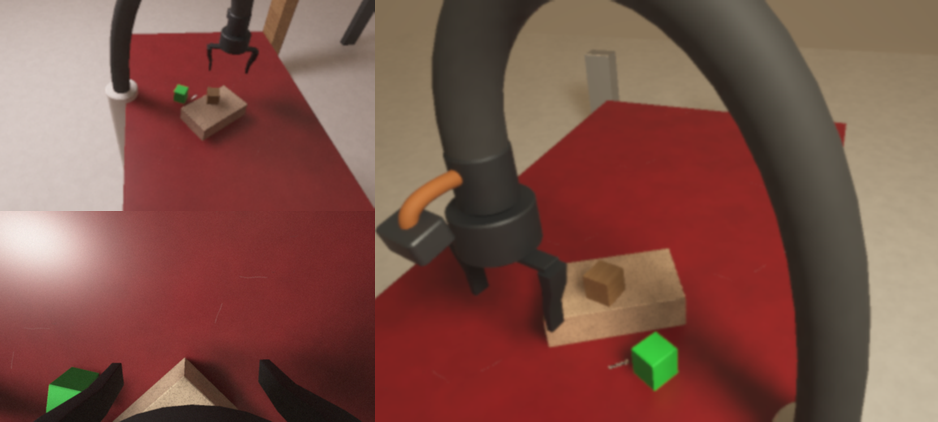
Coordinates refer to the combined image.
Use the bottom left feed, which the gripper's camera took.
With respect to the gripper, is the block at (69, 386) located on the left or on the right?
Going by the photo, left.
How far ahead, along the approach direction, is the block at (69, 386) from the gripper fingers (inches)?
Something like 1.8 in.
